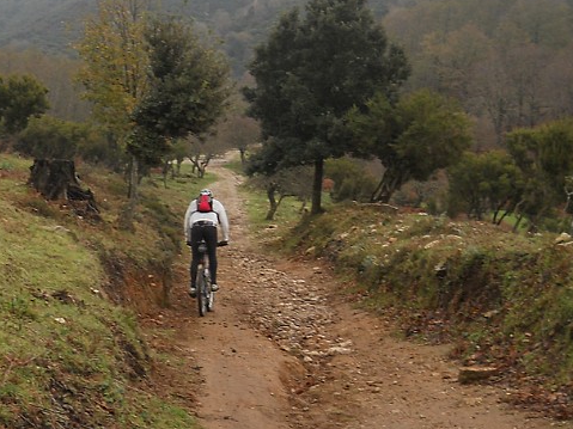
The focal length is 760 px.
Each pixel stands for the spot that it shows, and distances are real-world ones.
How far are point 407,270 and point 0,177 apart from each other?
955 cm

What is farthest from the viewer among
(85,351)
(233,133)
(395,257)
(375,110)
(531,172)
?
(233,133)

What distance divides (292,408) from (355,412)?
32.4 inches

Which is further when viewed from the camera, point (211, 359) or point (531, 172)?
point (531, 172)

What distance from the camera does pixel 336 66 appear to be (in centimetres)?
2717

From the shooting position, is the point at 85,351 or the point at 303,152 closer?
the point at 85,351

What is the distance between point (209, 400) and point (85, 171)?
708 inches

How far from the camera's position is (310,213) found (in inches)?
1115

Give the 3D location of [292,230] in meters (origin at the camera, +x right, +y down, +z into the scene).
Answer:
(0.17, 0.54, 27.56)

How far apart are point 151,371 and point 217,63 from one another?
10.1m

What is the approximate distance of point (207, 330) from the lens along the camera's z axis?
13.0 m

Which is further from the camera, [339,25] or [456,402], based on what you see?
[339,25]

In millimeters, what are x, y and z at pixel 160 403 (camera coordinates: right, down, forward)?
(-1447, 2160, 8646)

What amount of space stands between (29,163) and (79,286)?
15055 mm

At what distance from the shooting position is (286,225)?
113 ft

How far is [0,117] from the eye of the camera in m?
42.0

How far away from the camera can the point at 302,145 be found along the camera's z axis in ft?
88.6

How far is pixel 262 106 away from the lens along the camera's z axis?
2856 cm

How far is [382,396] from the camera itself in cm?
1034

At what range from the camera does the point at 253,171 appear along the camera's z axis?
95.4ft

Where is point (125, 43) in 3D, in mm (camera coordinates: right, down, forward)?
(-4054, -4301, 18506)

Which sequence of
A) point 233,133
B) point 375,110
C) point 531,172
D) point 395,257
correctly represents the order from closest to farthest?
point 395,257 → point 375,110 → point 531,172 → point 233,133

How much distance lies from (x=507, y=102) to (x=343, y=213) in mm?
55223
